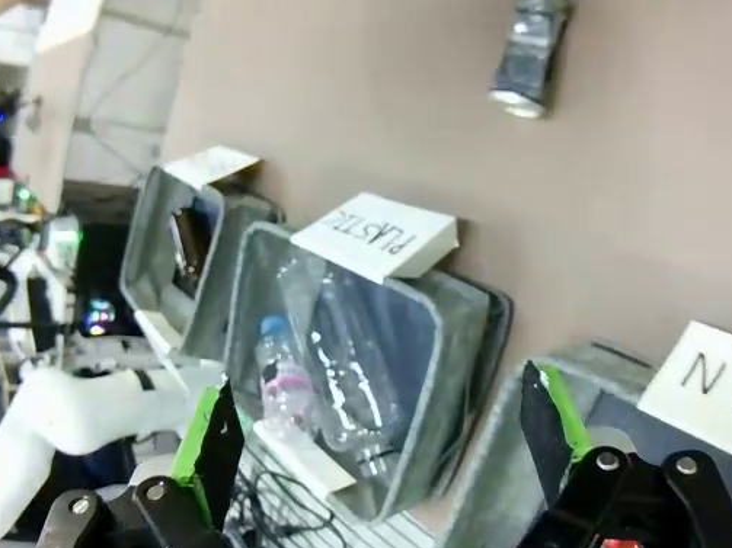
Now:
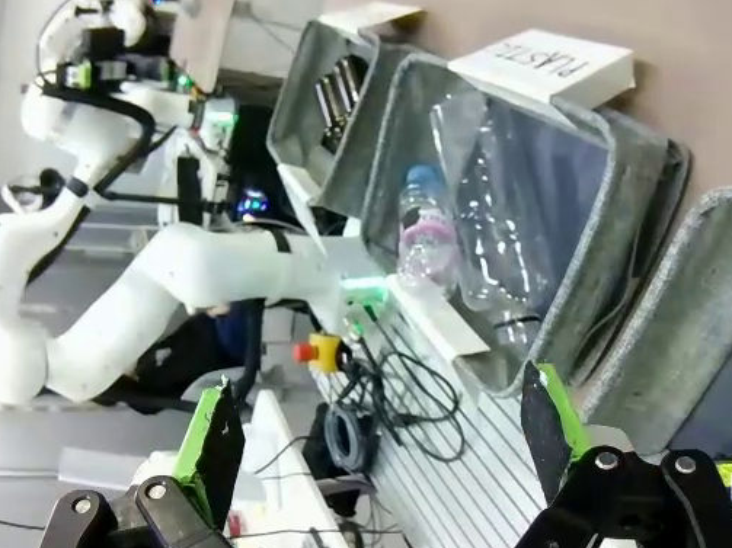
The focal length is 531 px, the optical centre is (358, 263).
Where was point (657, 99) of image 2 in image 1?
[479, 254]
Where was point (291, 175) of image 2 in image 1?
[149, 321]
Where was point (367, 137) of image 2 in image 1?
[219, 291]
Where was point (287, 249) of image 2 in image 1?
[151, 386]
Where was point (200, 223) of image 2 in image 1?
[55, 346]
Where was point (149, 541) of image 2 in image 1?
on the gripper
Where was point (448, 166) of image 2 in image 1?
[297, 315]
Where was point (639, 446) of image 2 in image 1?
[498, 544]
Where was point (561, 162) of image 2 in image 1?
[397, 312]
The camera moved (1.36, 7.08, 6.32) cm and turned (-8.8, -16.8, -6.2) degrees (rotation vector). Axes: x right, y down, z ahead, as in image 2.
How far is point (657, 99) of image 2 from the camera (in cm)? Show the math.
In image 1: (479, 254)
Lens distortion: too large to triangulate
Estimated depth ≈ 36.0 cm
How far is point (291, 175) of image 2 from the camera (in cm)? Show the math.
In image 1: (149, 321)
Lens distortion: too large to triangulate
Estimated depth ≈ 72.4 cm
